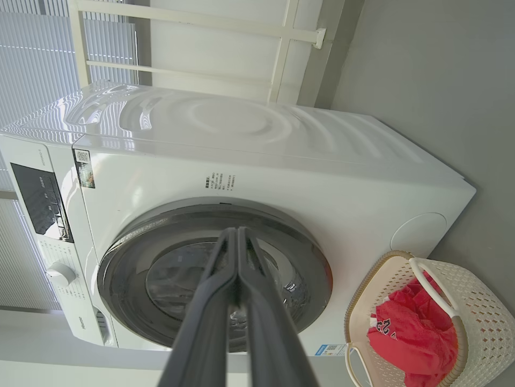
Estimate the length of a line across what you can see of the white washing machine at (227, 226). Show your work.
True size: about 76.3 cm
Edge pixels: (22, 206), (433, 247)
Size in pixels = sqrt((433 - 22)^2 + (247 - 206)^2) = 413 px
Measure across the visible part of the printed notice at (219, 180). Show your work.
True size: about 4.7 cm
Edge pixels: (205, 179), (234, 183)
Size in pixels = sqrt((234 - 205)^2 + (183 - 179)^2) = 29 px
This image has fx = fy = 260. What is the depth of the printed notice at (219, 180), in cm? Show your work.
Depth = focal length * true size / size in pixels = 260 * 4.7 / 29 = 42.1 cm
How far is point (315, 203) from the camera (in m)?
0.447
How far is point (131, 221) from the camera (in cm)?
47.1
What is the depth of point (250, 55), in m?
1.145
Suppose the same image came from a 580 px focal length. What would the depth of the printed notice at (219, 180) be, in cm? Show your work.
Depth = focal length * true size / size in pixels = 580 * 4.7 / 29 = 94.0 cm
